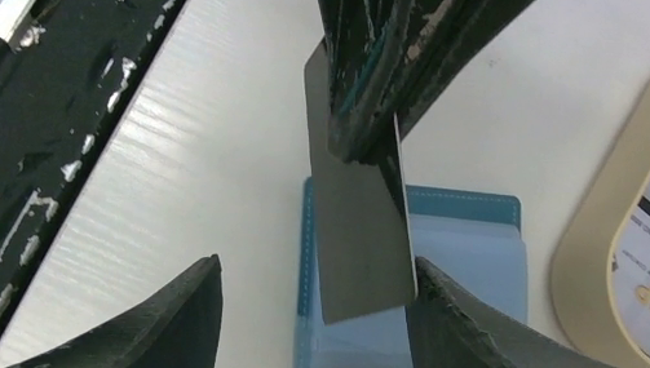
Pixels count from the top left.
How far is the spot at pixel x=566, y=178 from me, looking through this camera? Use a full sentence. The distance between the camera and the spot at pixel x=566, y=178 comes out to 27.8 centimeters.
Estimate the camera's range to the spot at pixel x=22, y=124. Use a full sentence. In this image, the depth of the spot at pixel x=22, y=124 is roughly 21.6 centimeters.
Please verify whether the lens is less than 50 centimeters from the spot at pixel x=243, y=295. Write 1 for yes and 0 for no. 1
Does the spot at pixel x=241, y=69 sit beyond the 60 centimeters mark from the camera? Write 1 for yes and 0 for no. 0
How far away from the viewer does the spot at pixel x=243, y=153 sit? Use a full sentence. The range from the camera to the spot at pixel x=243, y=153 is 23.8 centimeters.
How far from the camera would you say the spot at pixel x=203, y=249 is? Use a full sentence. The distance from the camera to the spot at pixel x=203, y=249 is 22.4 centimeters.
